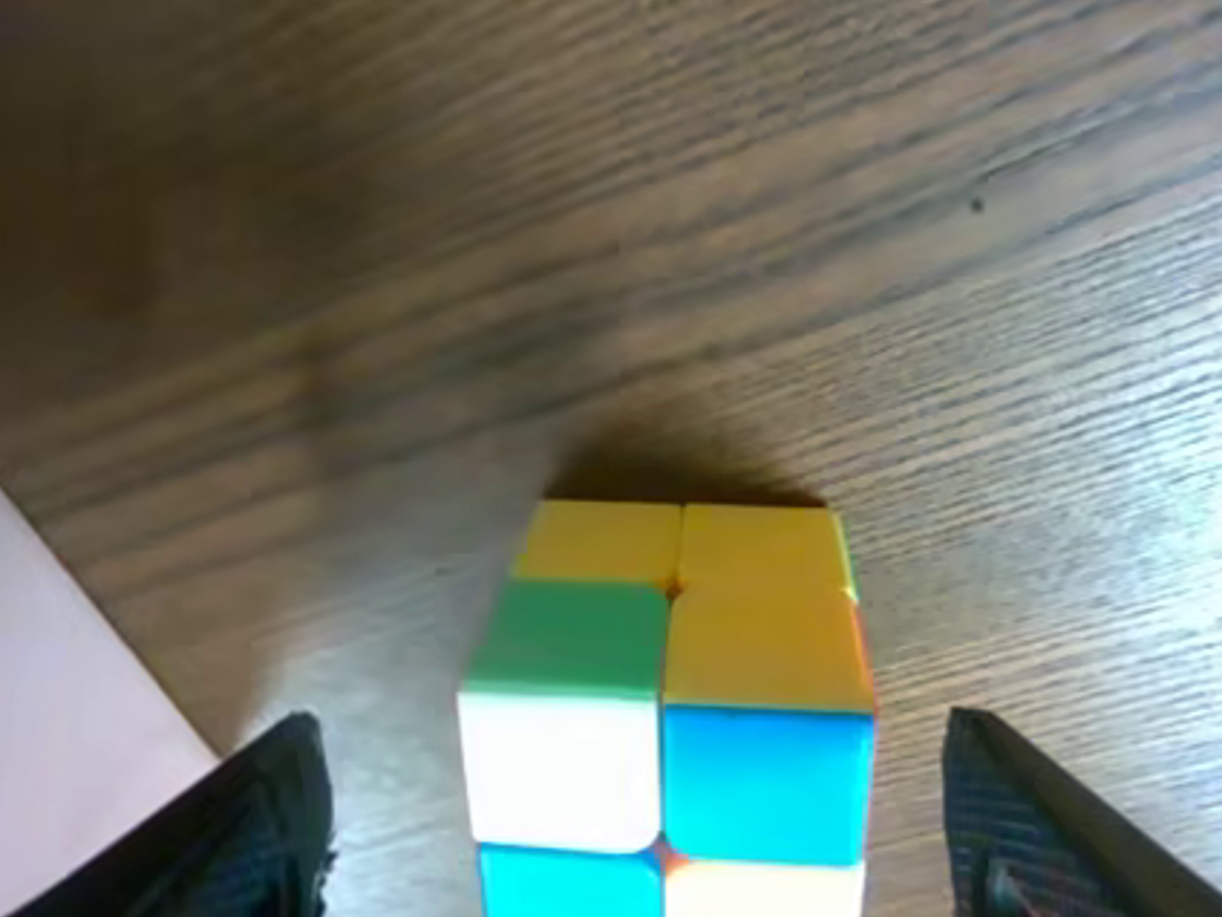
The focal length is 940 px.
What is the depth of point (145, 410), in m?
0.161
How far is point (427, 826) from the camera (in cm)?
18.9
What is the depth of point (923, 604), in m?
0.157
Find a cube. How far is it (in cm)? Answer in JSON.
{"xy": [557, 696], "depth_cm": 10.6}
